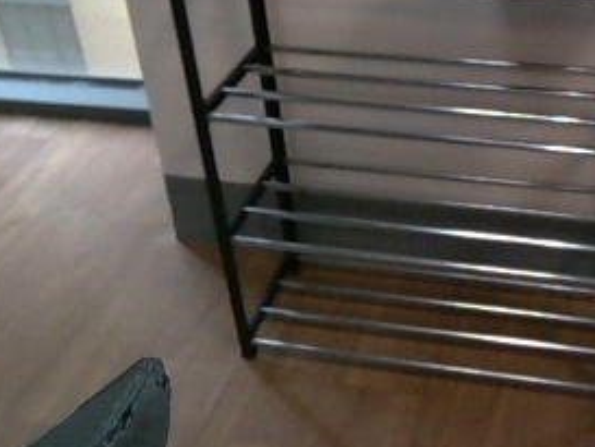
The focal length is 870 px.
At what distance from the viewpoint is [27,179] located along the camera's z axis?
5.244 feet

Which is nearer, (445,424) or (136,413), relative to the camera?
(136,413)

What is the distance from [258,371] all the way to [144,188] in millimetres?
532

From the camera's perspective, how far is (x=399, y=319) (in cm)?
113.5

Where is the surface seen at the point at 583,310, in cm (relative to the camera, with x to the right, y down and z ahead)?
(37.1, 11.5, 109.5)

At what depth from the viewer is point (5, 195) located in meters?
1.564

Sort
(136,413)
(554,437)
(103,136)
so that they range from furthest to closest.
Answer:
(103,136)
(554,437)
(136,413)

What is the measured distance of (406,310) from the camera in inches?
45.11

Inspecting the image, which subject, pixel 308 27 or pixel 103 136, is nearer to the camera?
pixel 308 27

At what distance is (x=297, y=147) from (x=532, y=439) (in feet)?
1.738

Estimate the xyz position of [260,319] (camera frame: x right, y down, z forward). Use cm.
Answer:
(-4.4, 12.3, 114.9)

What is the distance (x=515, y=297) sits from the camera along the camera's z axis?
3.725 ft

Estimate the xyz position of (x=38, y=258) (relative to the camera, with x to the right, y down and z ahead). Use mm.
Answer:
(-381, 51, 1393)

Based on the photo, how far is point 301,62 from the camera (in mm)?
1126

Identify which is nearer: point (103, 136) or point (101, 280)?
point (101, 280)

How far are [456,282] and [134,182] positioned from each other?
24.81 inches

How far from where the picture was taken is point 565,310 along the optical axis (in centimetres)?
109.9

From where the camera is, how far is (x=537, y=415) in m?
0.963

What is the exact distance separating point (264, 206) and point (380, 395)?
38.0cm

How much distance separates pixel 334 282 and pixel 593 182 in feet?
1.237

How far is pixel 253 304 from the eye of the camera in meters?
1.193

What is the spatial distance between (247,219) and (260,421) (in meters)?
0.351

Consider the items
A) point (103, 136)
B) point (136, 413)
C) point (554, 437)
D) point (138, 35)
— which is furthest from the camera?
point (103, 136)
